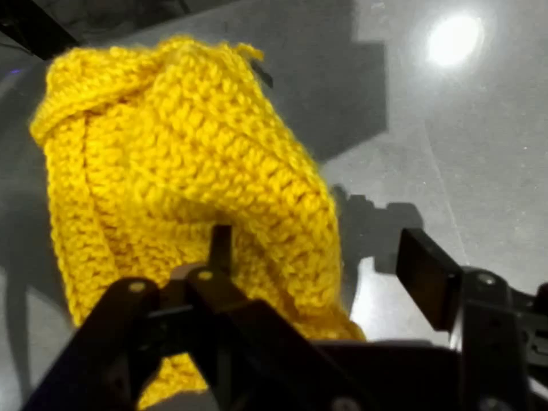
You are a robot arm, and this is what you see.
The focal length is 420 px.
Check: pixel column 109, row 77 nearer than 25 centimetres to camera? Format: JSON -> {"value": true}
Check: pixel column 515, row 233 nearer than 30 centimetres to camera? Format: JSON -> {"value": true}
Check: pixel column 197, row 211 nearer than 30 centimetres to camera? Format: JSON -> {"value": true}
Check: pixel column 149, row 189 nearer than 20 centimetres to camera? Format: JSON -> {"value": true}
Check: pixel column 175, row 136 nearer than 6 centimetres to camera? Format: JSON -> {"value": false}
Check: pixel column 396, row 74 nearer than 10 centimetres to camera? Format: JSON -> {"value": false}
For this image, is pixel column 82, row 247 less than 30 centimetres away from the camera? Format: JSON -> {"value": true}
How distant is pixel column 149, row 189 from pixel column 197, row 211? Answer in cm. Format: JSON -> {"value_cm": 2}
